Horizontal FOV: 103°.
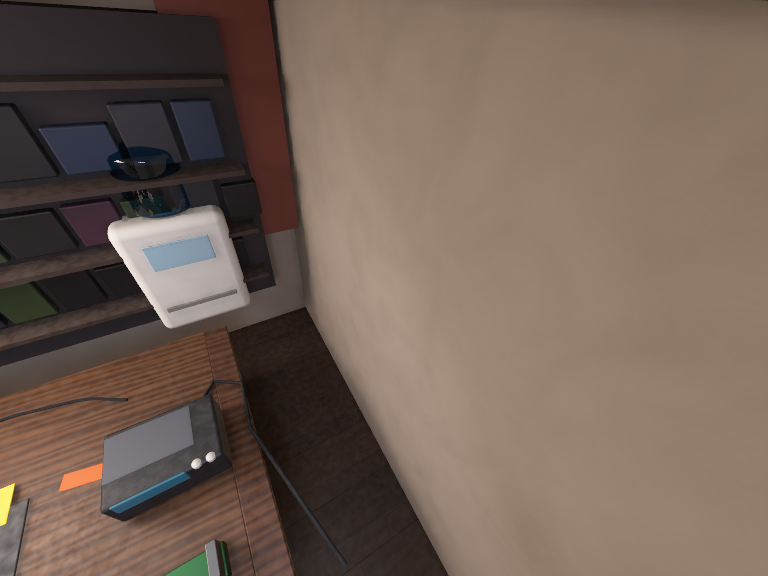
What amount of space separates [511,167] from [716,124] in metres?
0.316

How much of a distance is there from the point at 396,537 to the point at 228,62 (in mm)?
3003

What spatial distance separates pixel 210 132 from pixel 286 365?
1.988 metres

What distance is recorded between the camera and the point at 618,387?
23.88 inches

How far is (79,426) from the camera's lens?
167.8 centimetres

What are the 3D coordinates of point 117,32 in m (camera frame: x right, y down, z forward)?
(-1.165, -1.117, 1.331)

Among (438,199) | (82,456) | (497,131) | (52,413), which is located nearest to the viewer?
(497,131)

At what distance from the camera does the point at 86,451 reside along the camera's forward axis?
5.227 feet

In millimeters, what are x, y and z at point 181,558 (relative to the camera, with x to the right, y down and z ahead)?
(-882, 1178, 1326)

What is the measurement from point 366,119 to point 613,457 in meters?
1.227

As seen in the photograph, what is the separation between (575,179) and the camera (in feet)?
1.834

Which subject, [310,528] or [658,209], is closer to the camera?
[658,209]

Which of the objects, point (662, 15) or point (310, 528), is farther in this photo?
point (310, 528)

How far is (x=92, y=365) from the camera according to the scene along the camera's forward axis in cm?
256.9

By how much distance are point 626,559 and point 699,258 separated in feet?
2.423

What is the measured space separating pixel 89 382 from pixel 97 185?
119.4cm

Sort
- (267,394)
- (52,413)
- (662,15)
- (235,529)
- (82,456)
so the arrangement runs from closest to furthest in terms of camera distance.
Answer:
1. (662,15)
2. (235,529)
3. (82,456)
4. (52,413)
5. (267,394)

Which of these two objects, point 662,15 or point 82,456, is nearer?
point 662,15

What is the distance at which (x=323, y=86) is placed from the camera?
1.347 m

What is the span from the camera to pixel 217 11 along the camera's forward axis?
146.6 cm

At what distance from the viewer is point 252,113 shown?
5.895 feet

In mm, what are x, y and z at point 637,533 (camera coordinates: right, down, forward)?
(556, 539, 668)

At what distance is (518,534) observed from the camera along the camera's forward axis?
1.078 m
